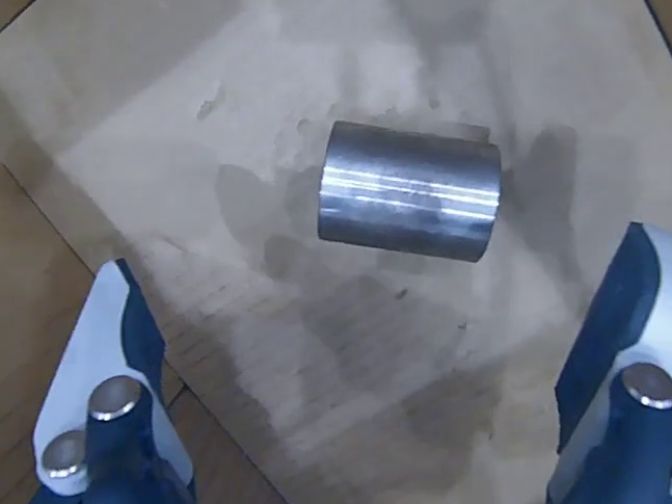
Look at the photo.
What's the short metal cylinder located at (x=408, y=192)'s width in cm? 3.3 cm
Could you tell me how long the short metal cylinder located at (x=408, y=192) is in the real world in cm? 4.7 cm
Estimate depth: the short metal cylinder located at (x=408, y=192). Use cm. 13.1 cm
